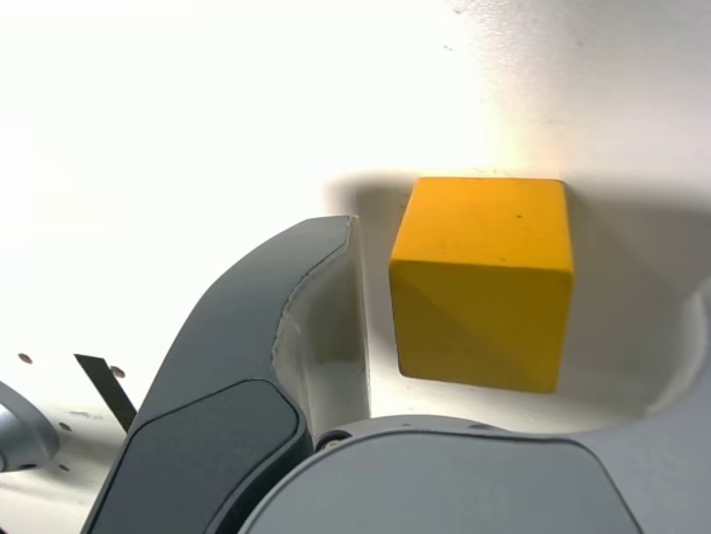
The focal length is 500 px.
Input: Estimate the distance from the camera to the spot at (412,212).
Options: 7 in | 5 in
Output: 5 in
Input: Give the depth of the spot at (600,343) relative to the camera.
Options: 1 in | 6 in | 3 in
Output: 6 in
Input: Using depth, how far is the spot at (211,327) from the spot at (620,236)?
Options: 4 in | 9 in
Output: 4 in
